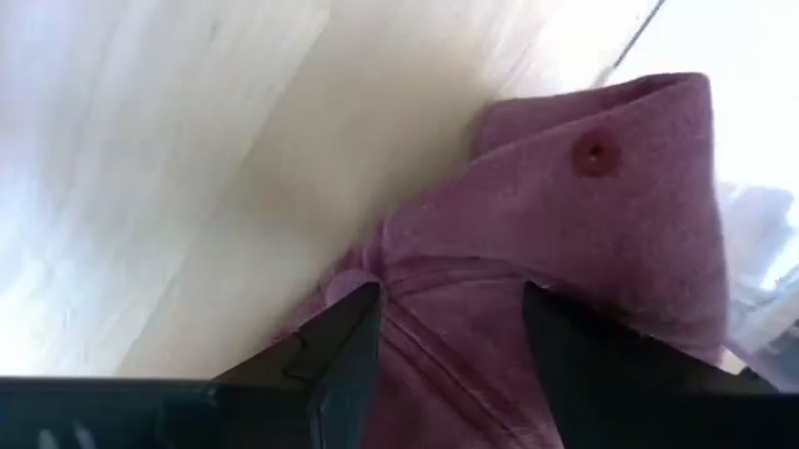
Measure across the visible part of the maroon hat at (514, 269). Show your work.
Physical span ≈ 9.4 cm
Opposite edges: (320, 287), (723, 251)
Apparent span = √((723 - 320)² + (287 - 251)²) = 405 px
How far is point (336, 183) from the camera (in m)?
0.10
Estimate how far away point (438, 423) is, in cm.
10.7
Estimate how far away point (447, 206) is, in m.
0.10
